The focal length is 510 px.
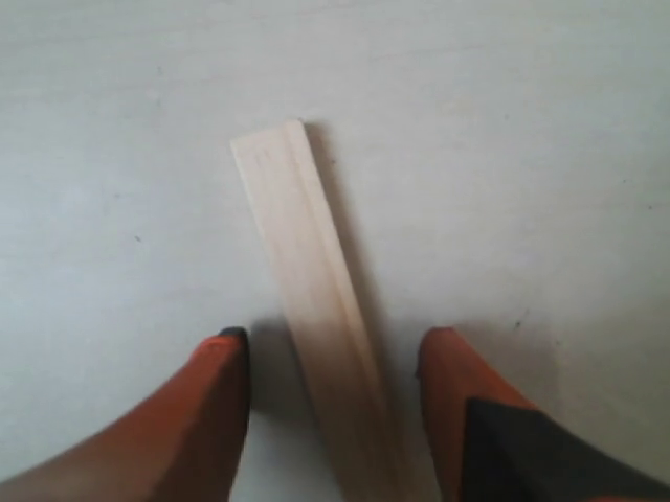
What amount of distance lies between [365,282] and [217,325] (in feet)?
0.12

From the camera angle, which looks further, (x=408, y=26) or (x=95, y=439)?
(x=408, y=26)

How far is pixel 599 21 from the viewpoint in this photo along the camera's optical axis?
4.88 inches

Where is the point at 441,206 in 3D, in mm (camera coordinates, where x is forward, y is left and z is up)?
(123, -26, 5)

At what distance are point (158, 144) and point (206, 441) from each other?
0.07 meters

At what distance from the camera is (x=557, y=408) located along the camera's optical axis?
124 millimetres

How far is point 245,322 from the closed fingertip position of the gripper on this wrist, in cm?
2.5

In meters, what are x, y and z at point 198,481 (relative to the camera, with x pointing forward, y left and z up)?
(0.081, 0.021, -0.039)

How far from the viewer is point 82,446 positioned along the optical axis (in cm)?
7.1

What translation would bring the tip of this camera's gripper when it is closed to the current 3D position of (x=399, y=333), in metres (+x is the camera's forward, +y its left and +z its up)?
(0.004, -0.014, 0.007)

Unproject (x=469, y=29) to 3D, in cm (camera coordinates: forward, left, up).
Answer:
(12.3, -3.2, 4.7)

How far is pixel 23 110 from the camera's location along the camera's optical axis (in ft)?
0.40

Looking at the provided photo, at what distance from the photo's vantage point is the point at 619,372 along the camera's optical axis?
4.92 inches

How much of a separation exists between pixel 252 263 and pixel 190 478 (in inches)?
2.15

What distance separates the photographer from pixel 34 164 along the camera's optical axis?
0.12 metres

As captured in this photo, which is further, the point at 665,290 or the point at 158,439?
the point at 665,290

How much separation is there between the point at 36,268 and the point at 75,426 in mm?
38

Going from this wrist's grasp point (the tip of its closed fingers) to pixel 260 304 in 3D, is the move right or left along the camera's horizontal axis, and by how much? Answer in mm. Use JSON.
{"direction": "left", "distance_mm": 19}

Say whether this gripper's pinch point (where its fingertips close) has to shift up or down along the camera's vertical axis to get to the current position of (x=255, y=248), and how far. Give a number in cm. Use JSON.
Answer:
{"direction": "up", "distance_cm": 2.7}

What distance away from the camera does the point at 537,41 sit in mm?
124

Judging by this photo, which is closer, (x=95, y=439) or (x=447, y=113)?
(x=95, y=439)

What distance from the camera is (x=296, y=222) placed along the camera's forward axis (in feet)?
0.40

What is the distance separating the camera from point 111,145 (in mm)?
121

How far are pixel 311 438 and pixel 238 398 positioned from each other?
0.090 feet

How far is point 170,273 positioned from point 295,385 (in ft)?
0.13
